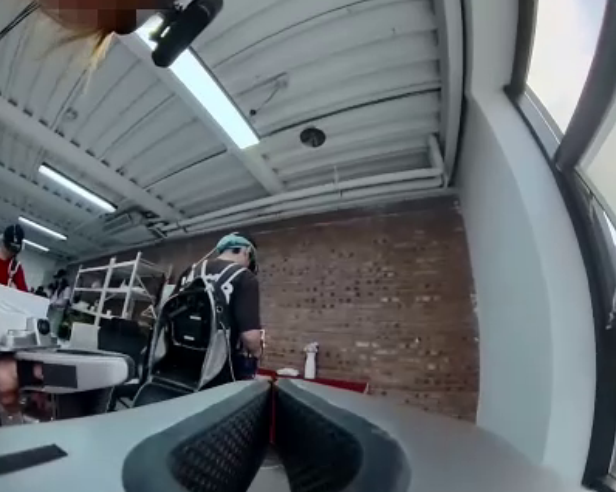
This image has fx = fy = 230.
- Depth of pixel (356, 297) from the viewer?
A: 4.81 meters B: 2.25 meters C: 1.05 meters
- B
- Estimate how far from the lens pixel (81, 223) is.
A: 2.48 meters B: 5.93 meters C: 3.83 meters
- C
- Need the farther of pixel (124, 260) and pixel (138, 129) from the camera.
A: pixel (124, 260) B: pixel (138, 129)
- A
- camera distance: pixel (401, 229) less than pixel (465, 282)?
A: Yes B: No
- B
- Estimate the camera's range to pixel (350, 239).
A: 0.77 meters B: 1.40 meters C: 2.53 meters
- C
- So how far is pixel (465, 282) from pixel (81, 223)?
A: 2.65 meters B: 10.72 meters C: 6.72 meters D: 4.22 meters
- C
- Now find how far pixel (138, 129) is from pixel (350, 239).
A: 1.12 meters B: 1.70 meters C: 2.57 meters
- C
